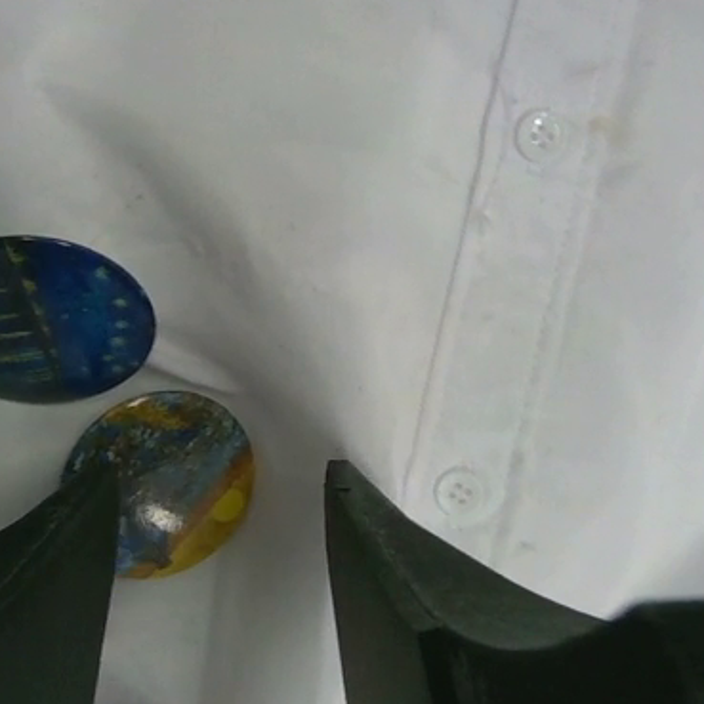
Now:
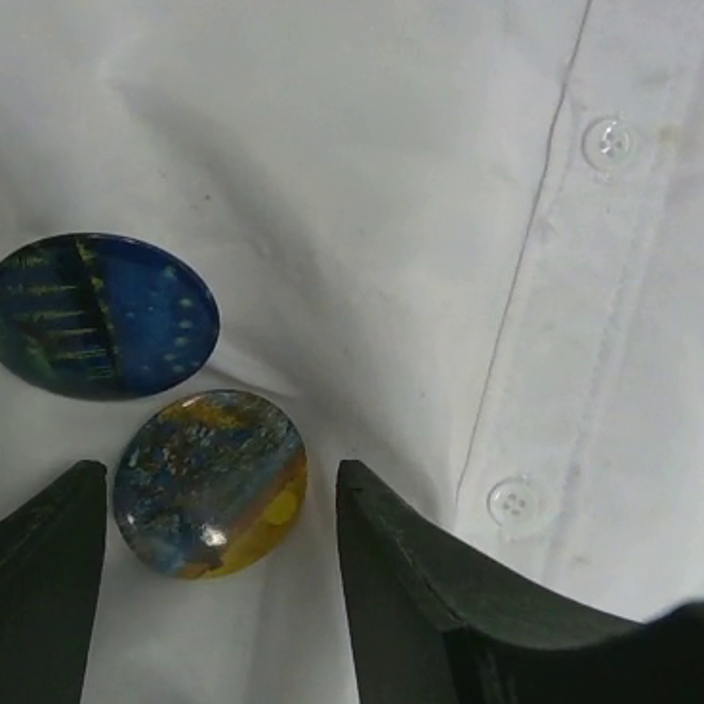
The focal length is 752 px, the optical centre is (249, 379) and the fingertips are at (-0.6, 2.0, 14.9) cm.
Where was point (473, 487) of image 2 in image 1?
[419, 478]
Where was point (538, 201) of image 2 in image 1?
[474, 193]
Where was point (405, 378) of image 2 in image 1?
[346, 372]
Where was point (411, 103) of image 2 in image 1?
[341, 100]
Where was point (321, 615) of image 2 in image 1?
[273, 610]
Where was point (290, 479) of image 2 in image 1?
[237, 477]
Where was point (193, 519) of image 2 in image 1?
[140, 520]
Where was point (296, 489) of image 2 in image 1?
[243, 486]
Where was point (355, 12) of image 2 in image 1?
[282, 9]
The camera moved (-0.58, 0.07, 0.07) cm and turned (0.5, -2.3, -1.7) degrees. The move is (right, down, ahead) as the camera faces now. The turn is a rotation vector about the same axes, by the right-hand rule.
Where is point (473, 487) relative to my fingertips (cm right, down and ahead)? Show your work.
Same point in image 1: (419, 478)
Lens distortion: small
Corrected for the turn = (419, 478) rotated by (-0.5, 2.3, 1.7) degrees = (448, 491)
Parallax in x = 448 - 473 = -25 px
Pixels from centre = 448 - 249 = 199 px
Depth = (focal length * move right - pixels from centre * move ahead) / parallax = (752 * (-0.58) - 199 * 0.07) / (-25) = (-436.16 - 13.93) / (-25) = -450.09 / (-25) = 18.0 cm
Right of the camera = (x - centre x) * depth / focal length = (473 - 249) * 18.0 / 752 = 5.4 cm
Down from the camera = (y - centre y) * depth / focal length = (487 - 379) * 18.0 / 752 = 2.6 cm
From the fingertips = (right, down, depth) - fingertips = (5.4, 2.6, 18.0) - (-0.6, 2.0, 14.9) = (6.0, 0.6, 3.1) cm
Between the fingers? no
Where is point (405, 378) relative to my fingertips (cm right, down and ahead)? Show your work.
Same point in image 1: (346, 372)
Lens distortion: small
Corrected for the turn = (346, 372) rotated by (-0.5, 2.3, 1.7) degrees = (377, 382)
Parallax in x = 377 - 405 = -28 px
Pixels from centre = 377 - 249 = 128 px
Depth = (focal length * move right - pixels from centre * move ahead) / parallax = (752 * (-0.58) - 128 * 0.07) / (-28) = (-436.16 - 8.96) / (-28) = -445.12 / (-28) = 15.9 cm
Right of the camera = (x - centre x) * depth / focal length = (405 - 249) * 15.9 / 752 = 3.3 cm
Down from the camera = (y - centre y) * depth / focal length = (378 - 379) * 15.9 / 752 = 0.0 cm
From the fingertips = (right, down, depth) - fingertips = (3.3, 0.0, 15.9) - (-0.6, 2.0, 14.9) = (3.9, -2.0, 1.0) cm
Between the fingers? no
